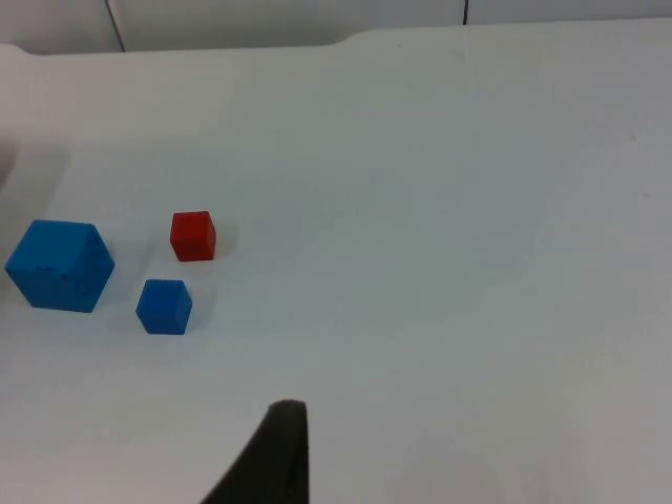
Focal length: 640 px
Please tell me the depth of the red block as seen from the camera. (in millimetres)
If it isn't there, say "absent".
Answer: 504 mm
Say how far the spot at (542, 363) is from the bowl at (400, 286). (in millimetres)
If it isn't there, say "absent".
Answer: absent
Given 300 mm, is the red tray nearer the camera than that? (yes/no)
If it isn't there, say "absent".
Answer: absent
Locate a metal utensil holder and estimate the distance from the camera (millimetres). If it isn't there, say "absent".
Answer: absent
